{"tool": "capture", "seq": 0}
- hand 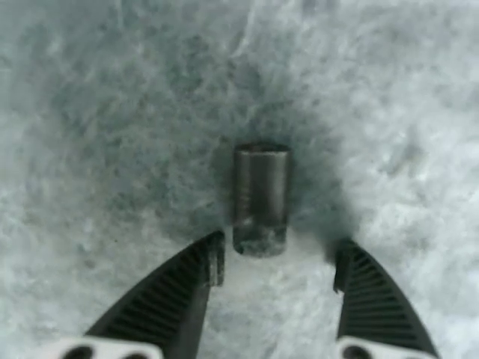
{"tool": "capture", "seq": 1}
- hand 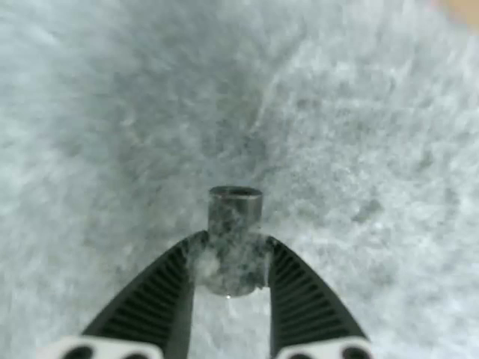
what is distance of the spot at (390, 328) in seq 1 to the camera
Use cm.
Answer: 15.2
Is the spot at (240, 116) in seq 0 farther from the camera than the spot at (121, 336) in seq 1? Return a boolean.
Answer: True
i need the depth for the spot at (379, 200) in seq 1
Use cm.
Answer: 15.0
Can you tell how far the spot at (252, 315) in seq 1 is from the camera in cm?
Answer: 15.9
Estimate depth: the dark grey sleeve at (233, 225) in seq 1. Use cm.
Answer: 10.9
